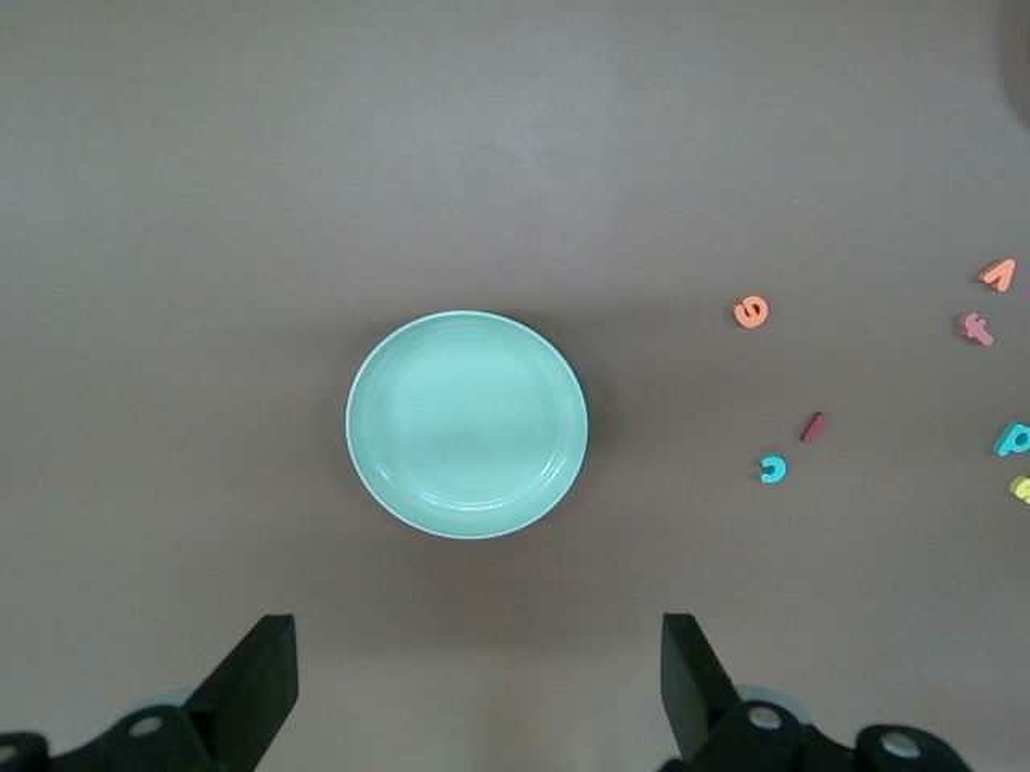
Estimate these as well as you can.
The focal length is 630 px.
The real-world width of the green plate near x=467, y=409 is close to 7.7 in.
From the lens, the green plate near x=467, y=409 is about 20.8 in away.
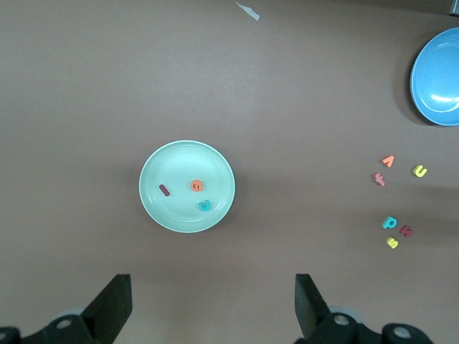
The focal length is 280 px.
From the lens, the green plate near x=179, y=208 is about 23.9 in away.
